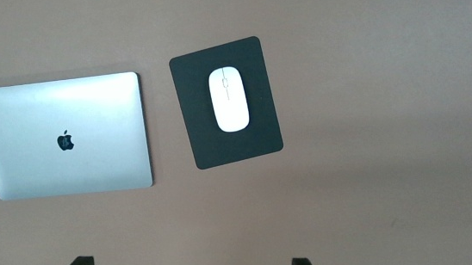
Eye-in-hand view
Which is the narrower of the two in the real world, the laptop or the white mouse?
the white mouse
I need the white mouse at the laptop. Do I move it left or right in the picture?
left
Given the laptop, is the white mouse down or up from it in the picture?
up
